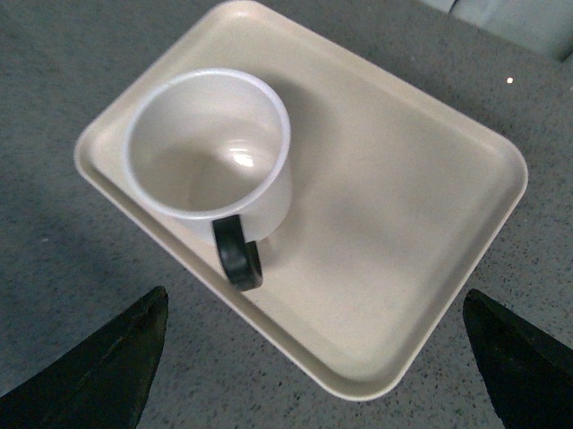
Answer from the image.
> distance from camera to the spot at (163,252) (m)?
0.266m
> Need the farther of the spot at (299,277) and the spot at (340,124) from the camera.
the spot at (340,124)
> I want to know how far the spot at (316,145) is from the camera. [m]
0.286m
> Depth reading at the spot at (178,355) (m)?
0.240m
